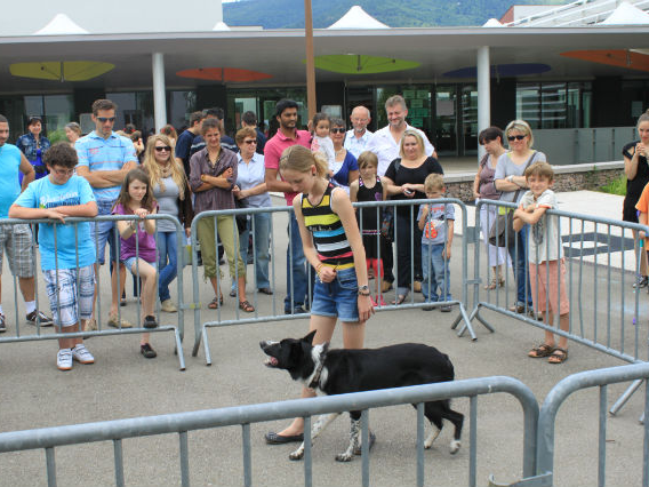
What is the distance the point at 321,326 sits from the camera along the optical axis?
4797mm

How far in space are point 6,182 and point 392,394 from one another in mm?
5946

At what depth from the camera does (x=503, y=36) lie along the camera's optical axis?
21.8 m

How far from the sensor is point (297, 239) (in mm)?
7320

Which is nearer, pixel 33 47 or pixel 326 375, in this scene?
pixel 326 375

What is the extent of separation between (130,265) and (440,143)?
2522cm

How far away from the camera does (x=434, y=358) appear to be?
4385 millimetres

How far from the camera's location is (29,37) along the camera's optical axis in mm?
19836

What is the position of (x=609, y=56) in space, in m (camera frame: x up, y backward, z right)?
(6.27, -25.12, 9.56)

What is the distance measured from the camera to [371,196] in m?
7.81

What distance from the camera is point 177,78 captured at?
27.1m

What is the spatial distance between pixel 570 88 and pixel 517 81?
238cm

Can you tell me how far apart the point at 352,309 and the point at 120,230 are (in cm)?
269

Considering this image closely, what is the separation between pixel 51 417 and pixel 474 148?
27890 mm

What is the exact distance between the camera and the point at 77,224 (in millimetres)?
6084

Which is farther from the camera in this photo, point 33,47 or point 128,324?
point 33,47

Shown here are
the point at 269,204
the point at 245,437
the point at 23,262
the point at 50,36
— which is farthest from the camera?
the point at 50,36

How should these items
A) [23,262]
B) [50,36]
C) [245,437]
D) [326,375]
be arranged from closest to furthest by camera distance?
[245,437]
[326,375]
[23,262]
[50,36]

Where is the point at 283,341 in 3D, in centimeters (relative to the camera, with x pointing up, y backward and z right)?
(-54, -414, -22)

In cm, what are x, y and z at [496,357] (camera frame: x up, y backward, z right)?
(-95, -627, 144)

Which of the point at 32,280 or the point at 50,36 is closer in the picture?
the point at 32,280

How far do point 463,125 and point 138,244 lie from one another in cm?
2564

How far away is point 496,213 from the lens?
23.6ft
